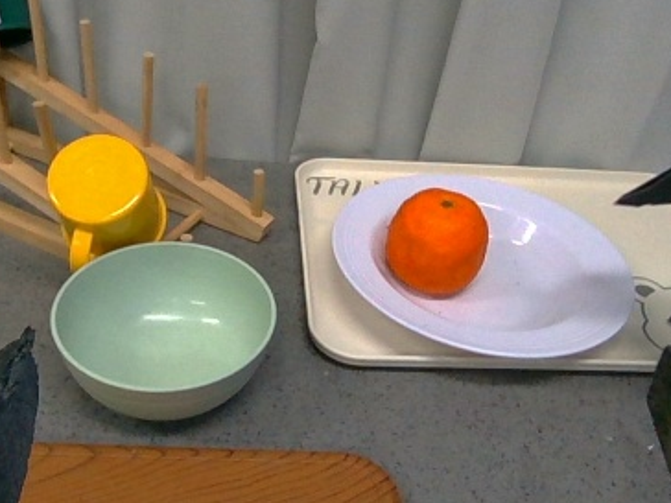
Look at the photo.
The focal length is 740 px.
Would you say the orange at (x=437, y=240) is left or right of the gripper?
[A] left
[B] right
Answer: B
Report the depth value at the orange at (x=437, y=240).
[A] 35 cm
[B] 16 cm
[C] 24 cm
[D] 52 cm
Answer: D
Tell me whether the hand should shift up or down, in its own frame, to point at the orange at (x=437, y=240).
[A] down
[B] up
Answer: A
